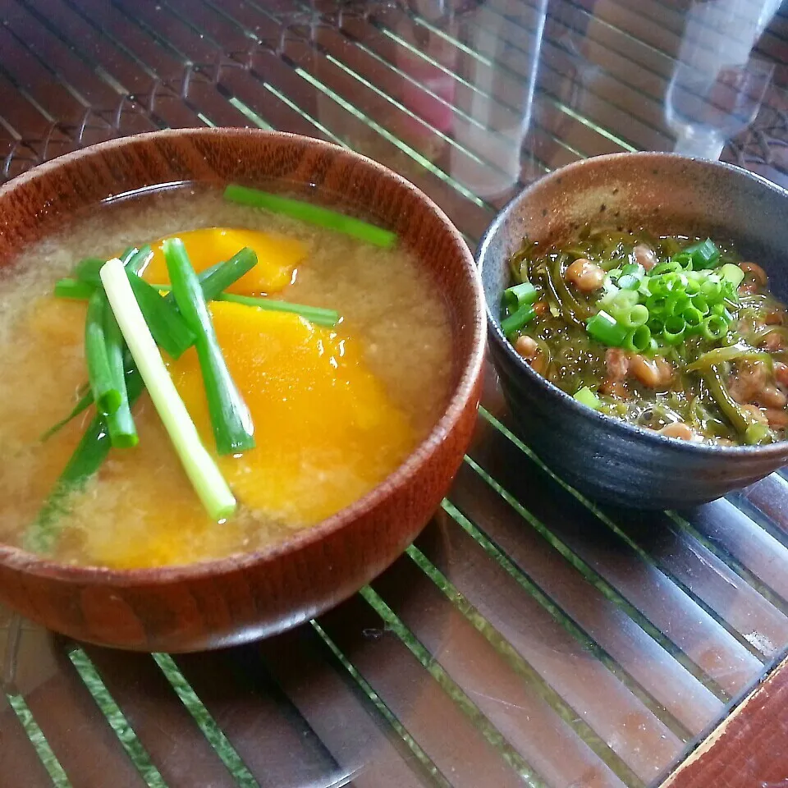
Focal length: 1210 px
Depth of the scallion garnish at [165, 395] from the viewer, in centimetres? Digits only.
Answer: 21.6
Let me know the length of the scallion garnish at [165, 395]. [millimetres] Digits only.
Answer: 50
